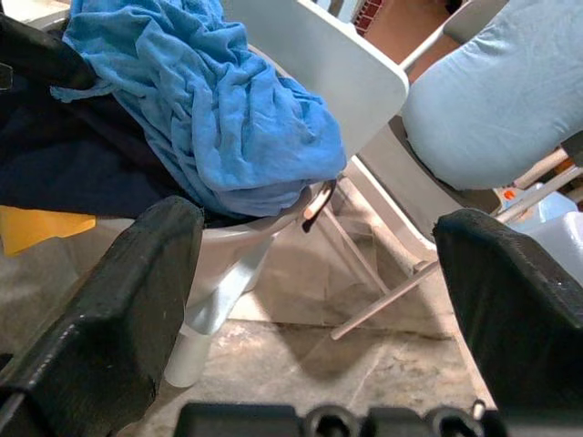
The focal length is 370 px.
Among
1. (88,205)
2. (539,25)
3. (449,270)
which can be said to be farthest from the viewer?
(539,25)

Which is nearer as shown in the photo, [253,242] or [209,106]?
[209,106]

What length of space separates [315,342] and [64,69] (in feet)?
2.85

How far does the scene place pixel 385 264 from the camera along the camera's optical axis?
3.943 ft

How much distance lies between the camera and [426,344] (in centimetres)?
109.4

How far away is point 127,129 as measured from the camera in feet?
1.03

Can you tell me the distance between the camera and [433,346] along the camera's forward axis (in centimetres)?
109.8

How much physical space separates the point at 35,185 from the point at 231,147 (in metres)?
0.15

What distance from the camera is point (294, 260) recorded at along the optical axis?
3.538 ft

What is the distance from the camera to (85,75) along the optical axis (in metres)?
0.27

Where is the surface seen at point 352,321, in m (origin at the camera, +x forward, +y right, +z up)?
(0.948, 0.154, -0.276)

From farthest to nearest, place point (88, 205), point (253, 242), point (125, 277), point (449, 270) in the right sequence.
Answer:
1. point (253, 242)
2. point (88, 205)
3. point (449, 270)
4. point (125, 277)

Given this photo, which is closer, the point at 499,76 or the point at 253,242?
the point at 253,242

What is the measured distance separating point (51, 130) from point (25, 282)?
665 mm

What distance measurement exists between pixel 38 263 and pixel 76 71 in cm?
72.2

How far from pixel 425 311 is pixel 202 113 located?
41.85 inches

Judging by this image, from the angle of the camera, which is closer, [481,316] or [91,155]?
[481,316]

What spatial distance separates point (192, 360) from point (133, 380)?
0.70 metres

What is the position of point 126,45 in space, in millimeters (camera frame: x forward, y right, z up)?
(288, -132, 134)

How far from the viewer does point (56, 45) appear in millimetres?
237

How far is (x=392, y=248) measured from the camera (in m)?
1.25

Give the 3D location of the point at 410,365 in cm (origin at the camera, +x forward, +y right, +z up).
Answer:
(103.3, 33.3, -42.6)

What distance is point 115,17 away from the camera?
0.28 metres
